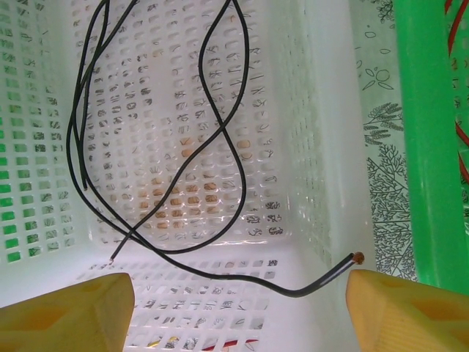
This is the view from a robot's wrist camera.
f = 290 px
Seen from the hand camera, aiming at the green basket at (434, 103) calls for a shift up.
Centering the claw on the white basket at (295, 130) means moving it 4 centimeters to the right and 2 centimeters up.
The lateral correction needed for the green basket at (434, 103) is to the right.
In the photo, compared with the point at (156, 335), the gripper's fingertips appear higher.
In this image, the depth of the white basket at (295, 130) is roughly 18 centimeters.
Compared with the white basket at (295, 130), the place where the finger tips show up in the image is lower.
